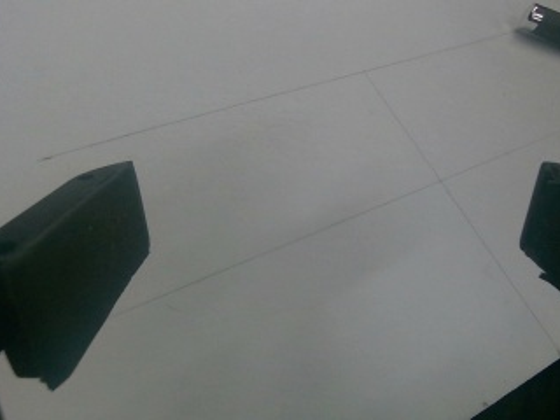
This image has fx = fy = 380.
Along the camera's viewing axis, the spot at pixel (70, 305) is 66 millimeters out.
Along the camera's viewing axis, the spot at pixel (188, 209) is 199 millimeters out.
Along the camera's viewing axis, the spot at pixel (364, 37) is 269 millimeters out.
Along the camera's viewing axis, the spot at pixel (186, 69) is 242 millimeters out.
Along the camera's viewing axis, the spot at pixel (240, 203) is 202 millimeters out.
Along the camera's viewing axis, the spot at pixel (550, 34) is 272 millimeters out.
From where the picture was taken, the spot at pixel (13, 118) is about 216 millimeters away.
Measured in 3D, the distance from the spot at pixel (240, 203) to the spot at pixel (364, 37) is 161 millimeters.
